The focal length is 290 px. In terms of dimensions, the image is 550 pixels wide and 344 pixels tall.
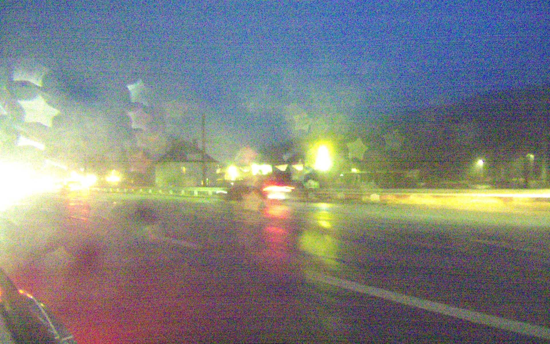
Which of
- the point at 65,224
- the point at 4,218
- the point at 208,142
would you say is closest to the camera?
the point at 65,224

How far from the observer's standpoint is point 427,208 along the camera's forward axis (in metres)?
12.3

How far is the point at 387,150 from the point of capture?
178 ft

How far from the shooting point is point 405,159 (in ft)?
173

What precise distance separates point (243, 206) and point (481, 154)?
270 feet

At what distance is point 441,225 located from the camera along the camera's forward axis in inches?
321

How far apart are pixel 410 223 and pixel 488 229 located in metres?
1.90

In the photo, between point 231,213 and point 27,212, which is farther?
point 27,212

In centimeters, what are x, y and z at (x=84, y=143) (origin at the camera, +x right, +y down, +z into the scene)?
(-3894, -559, 5959)

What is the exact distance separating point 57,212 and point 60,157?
3933cm

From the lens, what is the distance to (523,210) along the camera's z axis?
11486 millimetres

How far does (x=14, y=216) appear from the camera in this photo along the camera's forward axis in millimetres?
12257

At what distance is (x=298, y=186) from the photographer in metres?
15.2

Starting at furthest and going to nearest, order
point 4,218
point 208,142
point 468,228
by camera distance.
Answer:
point 208,142
point 4,218
point 468,228

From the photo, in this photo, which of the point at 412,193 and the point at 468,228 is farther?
the point at 412,193

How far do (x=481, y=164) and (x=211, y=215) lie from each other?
85.9m

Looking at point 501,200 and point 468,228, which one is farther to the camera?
point 501,200

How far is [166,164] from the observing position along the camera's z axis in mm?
76216

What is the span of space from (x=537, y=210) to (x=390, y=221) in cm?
712

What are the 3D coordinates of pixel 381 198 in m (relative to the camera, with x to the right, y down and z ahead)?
(6.51, 1.58, 16.70)

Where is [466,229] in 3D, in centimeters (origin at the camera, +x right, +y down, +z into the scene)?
(502, 147, 734)

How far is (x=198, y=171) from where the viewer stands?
3101 inches

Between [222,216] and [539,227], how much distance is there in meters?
9.46
